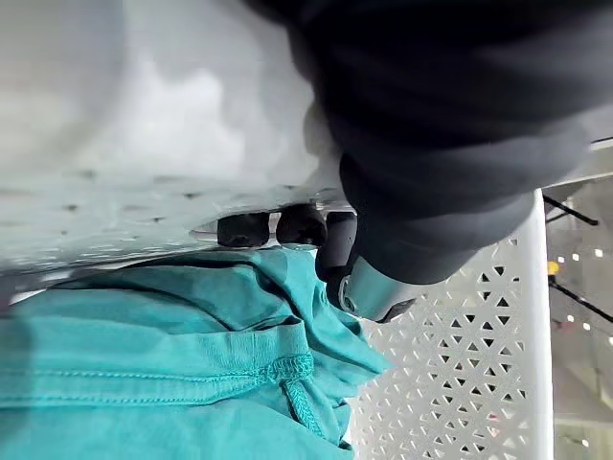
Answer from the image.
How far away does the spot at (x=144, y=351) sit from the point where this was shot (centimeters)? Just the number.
11.3

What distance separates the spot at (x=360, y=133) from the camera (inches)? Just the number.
2.0

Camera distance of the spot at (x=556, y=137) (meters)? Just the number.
0.047

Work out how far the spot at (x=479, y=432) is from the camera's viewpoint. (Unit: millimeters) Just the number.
176

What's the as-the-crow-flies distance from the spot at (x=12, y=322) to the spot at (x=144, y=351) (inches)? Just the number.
1.7

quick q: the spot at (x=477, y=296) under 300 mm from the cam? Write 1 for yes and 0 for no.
1

